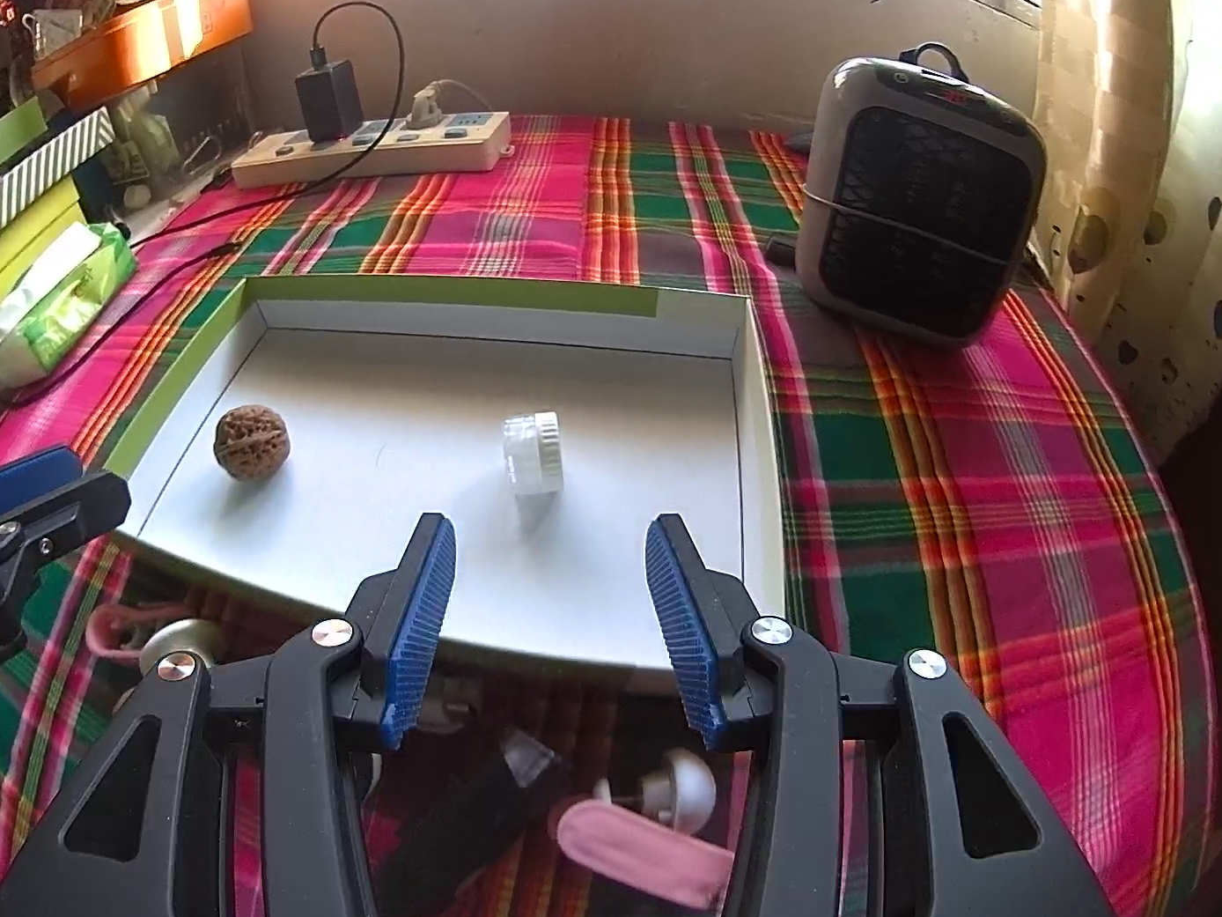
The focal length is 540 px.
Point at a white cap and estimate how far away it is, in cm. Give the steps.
Location: (532, 434)
Edges: (528, 414), (536, 493)
Apparent size = √((536 − 528)² + (493 − 414)²) = 79 px
Physical size ≈ 2.7 cm
Distance = focal length × physical size / apparent size = 540 × 2.7 / 79 = 18.5 cm
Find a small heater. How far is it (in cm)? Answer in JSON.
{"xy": [923, 168], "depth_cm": 17.7}
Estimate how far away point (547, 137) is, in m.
0.434
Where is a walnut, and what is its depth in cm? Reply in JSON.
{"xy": [253, 439], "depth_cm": 18.7}
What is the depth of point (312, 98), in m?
0.378
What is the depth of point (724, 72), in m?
0.434
